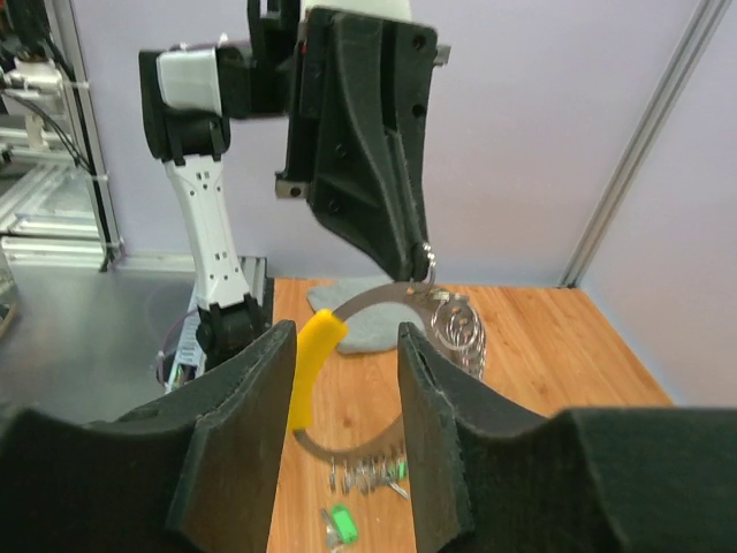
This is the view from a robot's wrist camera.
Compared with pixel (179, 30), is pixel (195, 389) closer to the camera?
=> Yes
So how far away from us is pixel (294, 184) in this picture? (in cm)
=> 24.2 cm
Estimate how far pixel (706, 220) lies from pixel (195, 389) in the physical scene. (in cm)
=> 92.2 cm
